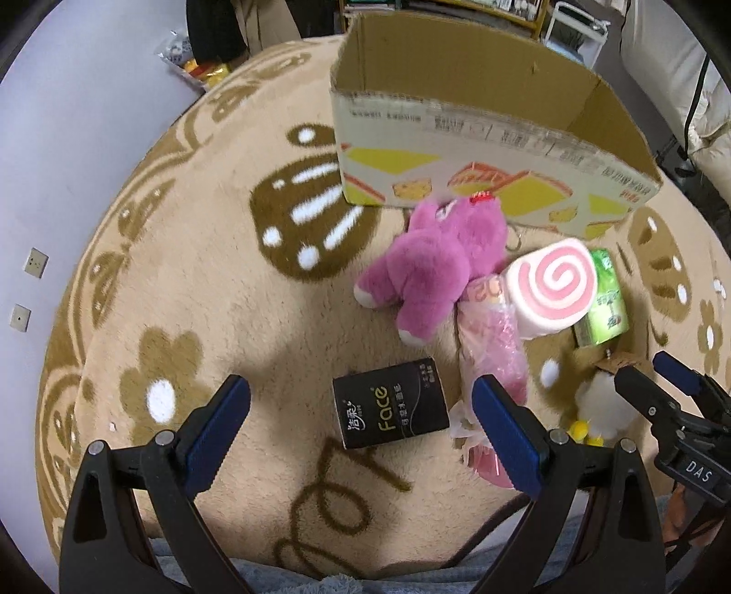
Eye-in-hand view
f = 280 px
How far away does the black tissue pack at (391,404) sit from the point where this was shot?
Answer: 0.155 m
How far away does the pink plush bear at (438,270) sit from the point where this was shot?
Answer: 0.159 m
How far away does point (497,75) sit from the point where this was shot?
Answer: 0.181 m
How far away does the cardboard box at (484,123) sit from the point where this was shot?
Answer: 0.112 m
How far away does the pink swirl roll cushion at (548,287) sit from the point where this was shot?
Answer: 0.143 m
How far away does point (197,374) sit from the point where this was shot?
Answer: 0.182 m
